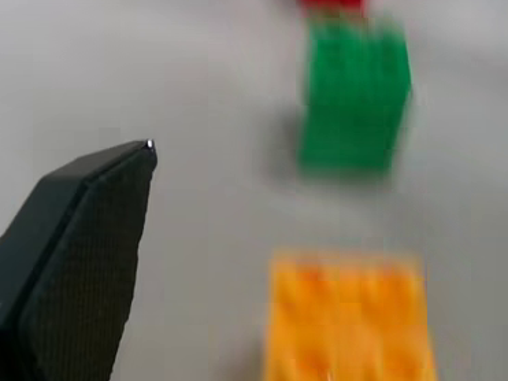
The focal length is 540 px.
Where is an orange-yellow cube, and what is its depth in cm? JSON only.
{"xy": [348, 380], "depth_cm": 9.8}
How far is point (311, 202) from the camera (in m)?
0.169
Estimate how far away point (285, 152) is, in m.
0.182
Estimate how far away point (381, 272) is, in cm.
11.2
